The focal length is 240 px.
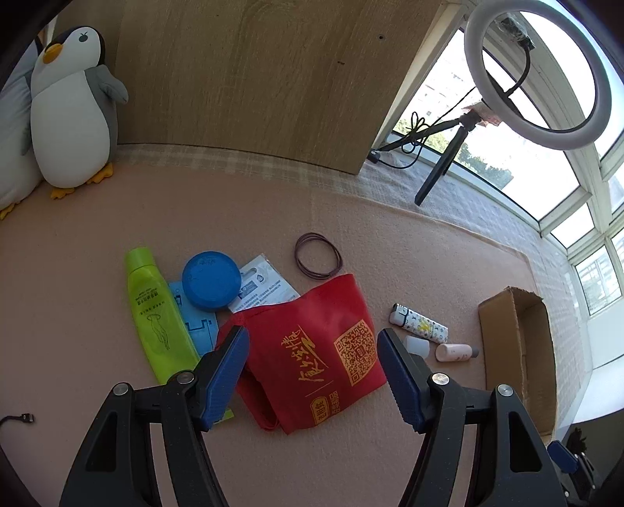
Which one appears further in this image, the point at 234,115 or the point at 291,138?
the point at 291,138

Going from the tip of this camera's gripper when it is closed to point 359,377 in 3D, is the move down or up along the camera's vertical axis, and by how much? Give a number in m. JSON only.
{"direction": "down", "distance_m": 0.045}

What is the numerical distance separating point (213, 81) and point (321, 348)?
0.312m

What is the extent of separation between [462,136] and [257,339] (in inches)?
16.54

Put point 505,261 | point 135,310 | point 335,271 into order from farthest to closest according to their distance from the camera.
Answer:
point 505,261 → point 335,271 → point 135,310

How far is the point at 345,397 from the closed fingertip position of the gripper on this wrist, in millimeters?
69

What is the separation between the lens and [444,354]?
0.225 meters

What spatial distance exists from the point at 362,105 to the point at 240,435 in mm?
378

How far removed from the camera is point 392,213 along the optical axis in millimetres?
327

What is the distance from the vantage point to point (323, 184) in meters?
0.312

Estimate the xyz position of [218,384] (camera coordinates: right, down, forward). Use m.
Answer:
(-0.034, 0.042, 0.073)

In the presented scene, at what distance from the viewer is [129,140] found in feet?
0.779

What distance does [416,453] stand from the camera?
0.176 metres

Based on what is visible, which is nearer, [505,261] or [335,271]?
[335,271]

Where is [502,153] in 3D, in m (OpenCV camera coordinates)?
(0.520, -0.310, 0.452)

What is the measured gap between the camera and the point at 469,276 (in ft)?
1.068

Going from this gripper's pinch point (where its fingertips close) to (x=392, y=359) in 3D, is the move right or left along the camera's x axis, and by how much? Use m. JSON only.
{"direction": "right", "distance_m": 0.033}

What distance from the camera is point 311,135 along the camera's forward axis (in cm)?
28.8

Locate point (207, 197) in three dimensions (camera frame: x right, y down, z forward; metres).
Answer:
(-0.119, -0.077, 0.242)

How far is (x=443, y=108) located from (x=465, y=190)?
230mm

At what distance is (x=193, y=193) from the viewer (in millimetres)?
239

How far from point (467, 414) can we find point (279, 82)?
332 mm

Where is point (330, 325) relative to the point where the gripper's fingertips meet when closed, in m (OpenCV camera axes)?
(0.012, 0.007, 0.034)

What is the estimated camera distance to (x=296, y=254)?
0.240 m

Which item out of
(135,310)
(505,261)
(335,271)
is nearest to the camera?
(135,310)

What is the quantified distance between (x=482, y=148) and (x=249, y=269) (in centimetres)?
63.6

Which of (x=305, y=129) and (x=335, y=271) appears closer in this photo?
(x=335, y=271)
